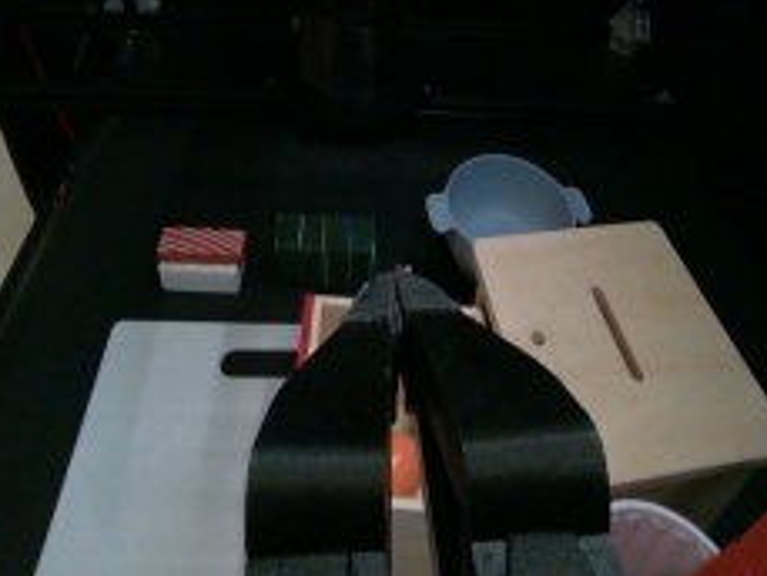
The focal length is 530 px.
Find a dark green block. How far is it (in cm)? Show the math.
Position in the image: (326, 239)
Opposite edges: (276, 251), (373, 255)
Size in pixels = sqrt((373 - 276)^2 + (255 - 251)^2) = 97 px
Physical size: about 8.8 cm
Distance = focal length * physical size / size in pixels = 530 * 8.8 / 97 = 48.1 cm
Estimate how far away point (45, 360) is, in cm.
43.6
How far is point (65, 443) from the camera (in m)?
0.389
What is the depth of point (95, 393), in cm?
41.8
